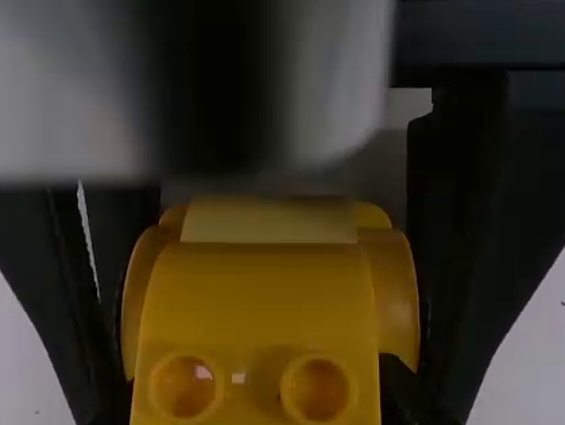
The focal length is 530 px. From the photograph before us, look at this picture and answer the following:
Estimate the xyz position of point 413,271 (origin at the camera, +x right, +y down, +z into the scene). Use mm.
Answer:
(23, 10, 93)

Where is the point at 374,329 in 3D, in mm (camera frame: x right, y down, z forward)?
(12, 16, 71)

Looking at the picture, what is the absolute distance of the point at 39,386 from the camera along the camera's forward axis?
125mm

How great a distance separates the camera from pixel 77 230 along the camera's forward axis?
8.8cm

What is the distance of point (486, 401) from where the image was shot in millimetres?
121

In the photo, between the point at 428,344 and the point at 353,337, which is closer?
the point at 353,337

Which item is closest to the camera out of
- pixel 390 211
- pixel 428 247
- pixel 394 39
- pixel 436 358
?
pixel 394 39

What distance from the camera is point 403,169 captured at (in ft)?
0.464

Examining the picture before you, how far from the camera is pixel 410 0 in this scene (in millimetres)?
66

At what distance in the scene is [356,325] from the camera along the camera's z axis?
0.234ft

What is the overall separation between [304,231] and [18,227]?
4.5 cm

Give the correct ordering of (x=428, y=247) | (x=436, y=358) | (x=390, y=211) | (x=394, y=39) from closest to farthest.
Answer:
(x=394, y=39)
(x=436, y=358)
(x=428, y=247)
(x=390, y=211)

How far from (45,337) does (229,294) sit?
38 millimetres

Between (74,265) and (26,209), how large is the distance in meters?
0.013

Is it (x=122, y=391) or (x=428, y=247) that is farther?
(x=428, y=247)

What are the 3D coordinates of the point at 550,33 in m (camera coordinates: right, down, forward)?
(0.033, -0.022, 0.065)

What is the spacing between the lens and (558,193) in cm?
7.1

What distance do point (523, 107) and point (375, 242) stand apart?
3.7 cm

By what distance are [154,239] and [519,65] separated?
0.066 m

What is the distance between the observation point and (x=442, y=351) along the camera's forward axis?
8.5cm

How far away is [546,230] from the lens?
74 millimetres

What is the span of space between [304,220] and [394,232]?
0.020m
